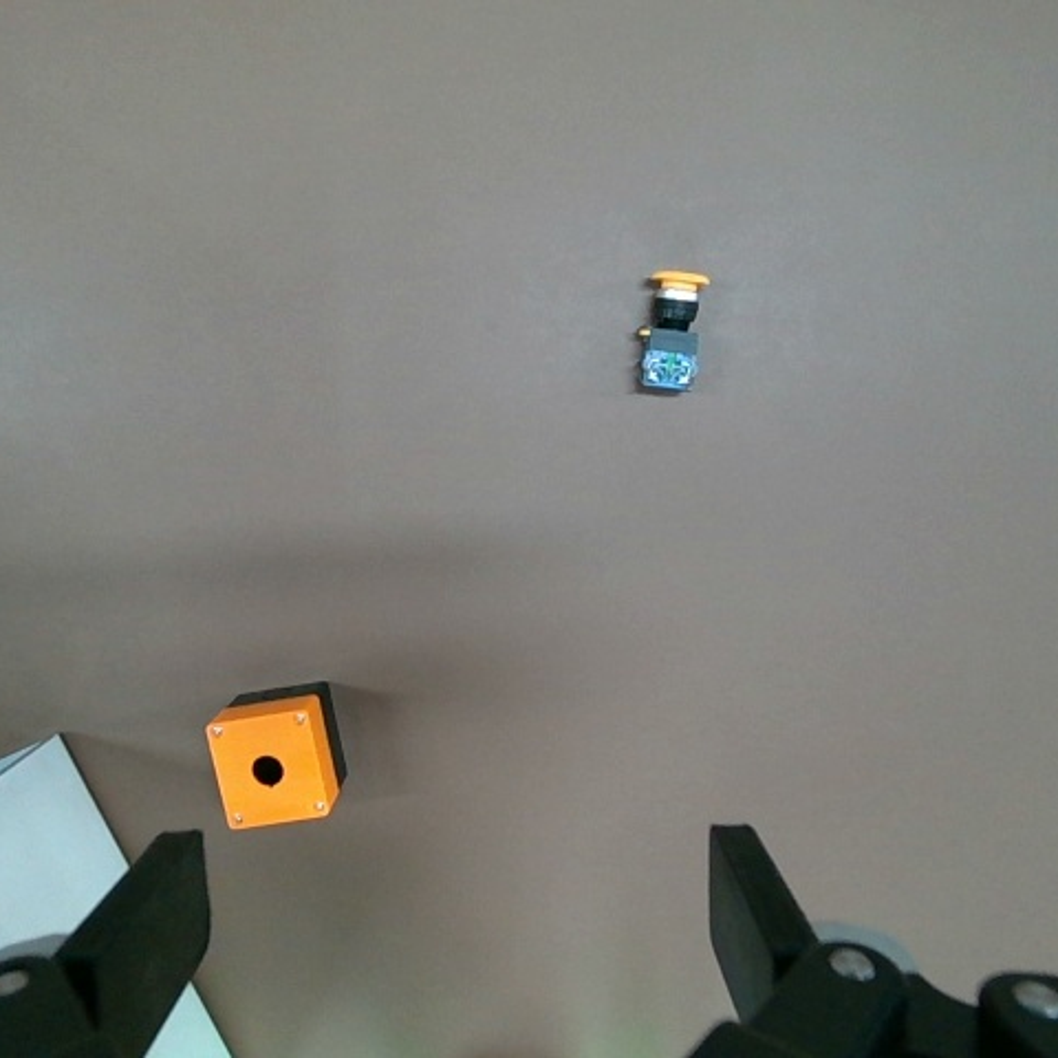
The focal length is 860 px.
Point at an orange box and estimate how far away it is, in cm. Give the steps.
Pixel: (276, 748)
Opposite edges: (213, 770), (341, 743)
Span in the image = sqrt((341 - 213)**2 + (770 - 743)**2) = 131 px
Real span ~ 8.8 cm
Distance = focal length * real span / span in the image = 860 * 8.8 / 131 = 57.8 cm
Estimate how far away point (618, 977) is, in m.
0.671
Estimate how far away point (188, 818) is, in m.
0.657
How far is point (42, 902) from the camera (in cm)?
56.0
